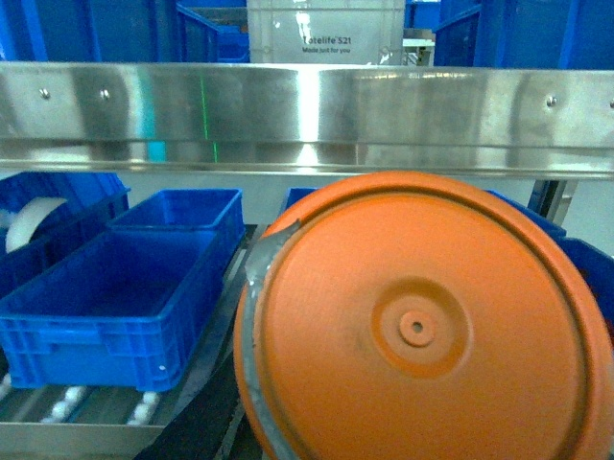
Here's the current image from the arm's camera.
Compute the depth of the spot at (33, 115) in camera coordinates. Around 35.5 centimetres.
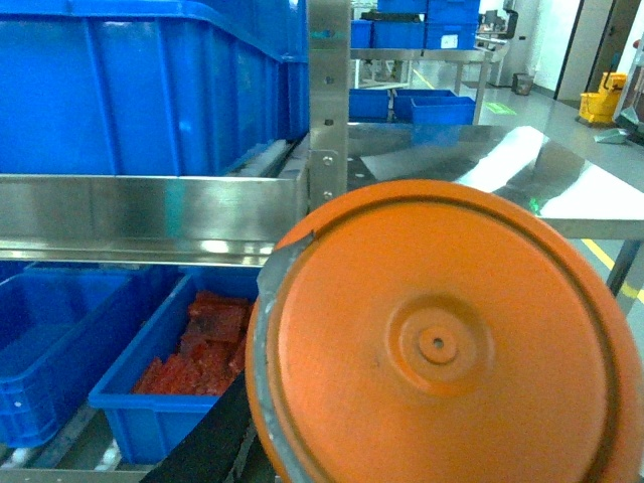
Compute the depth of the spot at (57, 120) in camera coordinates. Around 39.6 centimetres.
